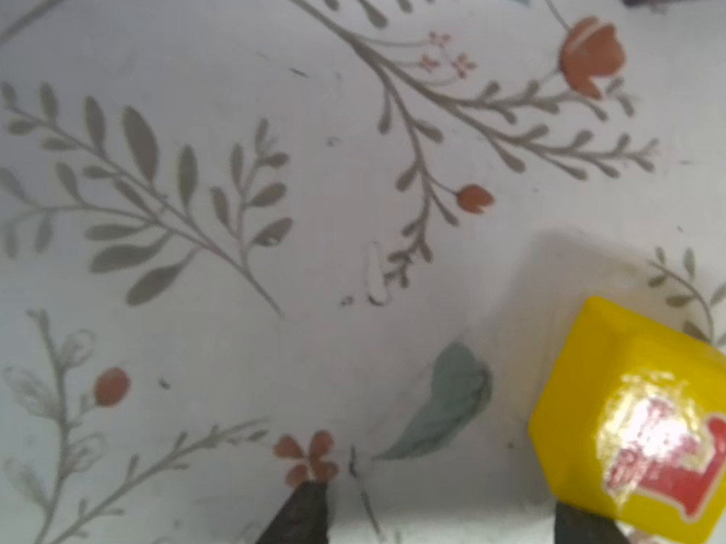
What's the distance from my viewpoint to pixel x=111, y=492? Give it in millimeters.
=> Pixel x=111, y=492 sits about 116 mm away.
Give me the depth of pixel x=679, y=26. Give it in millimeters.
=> Pixel x=679, y=26 sits about 77 mm away.
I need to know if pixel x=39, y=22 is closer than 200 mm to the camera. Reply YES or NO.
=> YES
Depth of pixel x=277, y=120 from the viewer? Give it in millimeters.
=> Roughly 92 mm from the viewpoint.
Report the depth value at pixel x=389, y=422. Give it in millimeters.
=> Roughly 104 mm.
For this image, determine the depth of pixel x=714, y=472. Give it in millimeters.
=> 74 mm.
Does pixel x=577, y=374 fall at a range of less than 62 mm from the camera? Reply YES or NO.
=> NO
